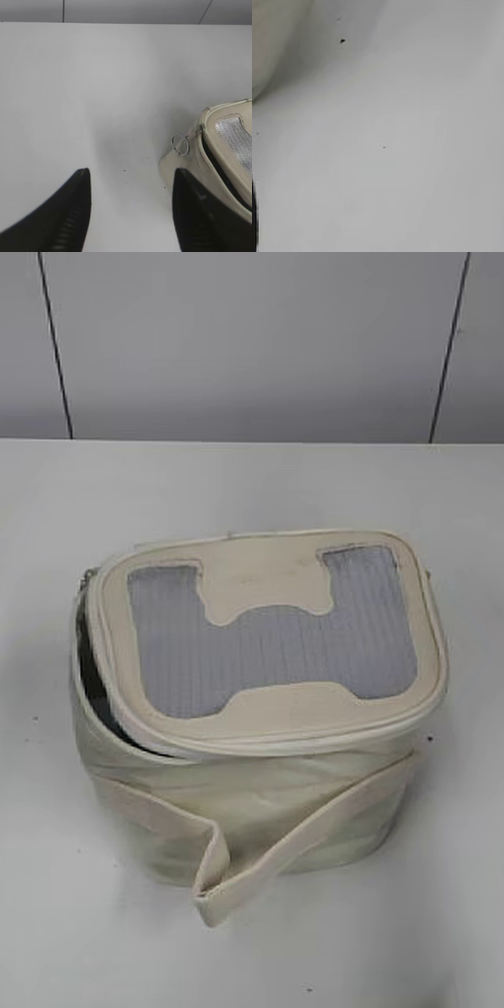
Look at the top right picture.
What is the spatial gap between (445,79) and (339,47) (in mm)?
77

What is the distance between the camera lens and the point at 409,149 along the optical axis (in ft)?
1.15

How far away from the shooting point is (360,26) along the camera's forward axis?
15.00 inches

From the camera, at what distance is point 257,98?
0.37 metres

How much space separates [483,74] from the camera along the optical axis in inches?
14.30

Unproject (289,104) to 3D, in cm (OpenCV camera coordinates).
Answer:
(-5.9, -1.5, 36.5)

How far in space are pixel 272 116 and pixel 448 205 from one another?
12.8 cm

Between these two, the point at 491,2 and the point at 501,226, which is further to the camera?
the point at 491,2

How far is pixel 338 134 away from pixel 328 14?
91mm

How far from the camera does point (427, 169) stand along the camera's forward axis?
0.34 meters

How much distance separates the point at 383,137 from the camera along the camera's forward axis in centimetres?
35.4

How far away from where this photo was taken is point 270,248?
13.26 inches

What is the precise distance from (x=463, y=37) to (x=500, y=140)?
0.254 feet

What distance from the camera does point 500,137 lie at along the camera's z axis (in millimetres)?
348

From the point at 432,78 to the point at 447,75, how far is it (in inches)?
0.42

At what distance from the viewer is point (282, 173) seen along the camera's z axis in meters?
0.35

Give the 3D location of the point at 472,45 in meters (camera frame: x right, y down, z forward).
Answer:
(0.065, -0.055, 0.371)

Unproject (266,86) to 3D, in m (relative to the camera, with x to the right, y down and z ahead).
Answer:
(-0.075, -0.027, 0.370)

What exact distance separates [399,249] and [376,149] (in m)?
0.06
